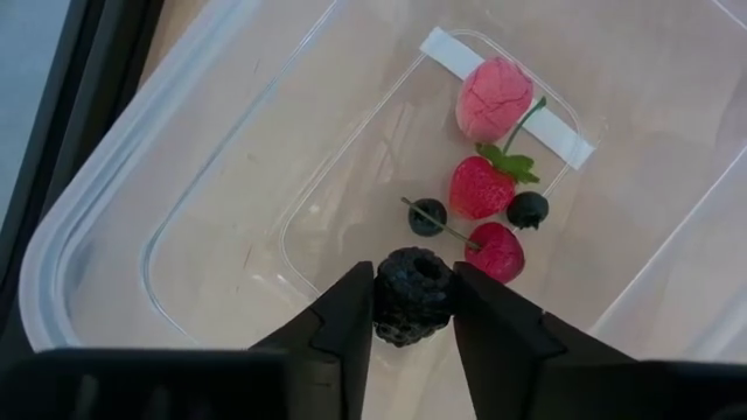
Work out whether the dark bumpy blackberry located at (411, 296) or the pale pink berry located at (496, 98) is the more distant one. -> the pale pink berry
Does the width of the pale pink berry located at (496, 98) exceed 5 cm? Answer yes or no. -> no
